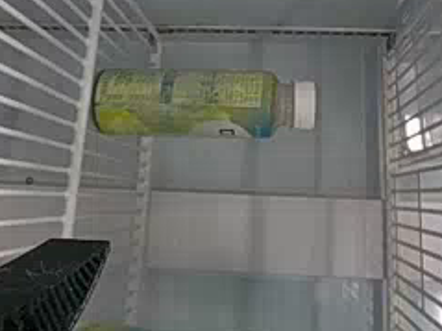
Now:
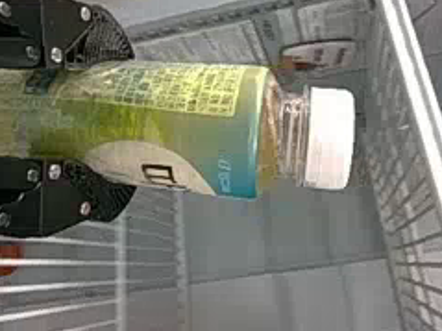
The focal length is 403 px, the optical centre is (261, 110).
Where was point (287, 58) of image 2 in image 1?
out of view
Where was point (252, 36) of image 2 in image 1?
out of view
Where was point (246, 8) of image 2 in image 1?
out of view
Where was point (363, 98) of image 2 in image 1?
[404, 14]
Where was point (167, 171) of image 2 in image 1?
moved
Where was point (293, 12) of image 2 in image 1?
out of view
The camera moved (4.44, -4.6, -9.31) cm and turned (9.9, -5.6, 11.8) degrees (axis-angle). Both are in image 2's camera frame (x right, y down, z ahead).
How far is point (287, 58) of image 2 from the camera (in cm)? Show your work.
Match in image 1: out of view, so can't triangulate
Depth by eye ~ 38.4 cm
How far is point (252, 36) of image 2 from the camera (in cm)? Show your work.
Match in image 1: out of view, so can't triangulate
Depth by eye ~ 35.0 cm
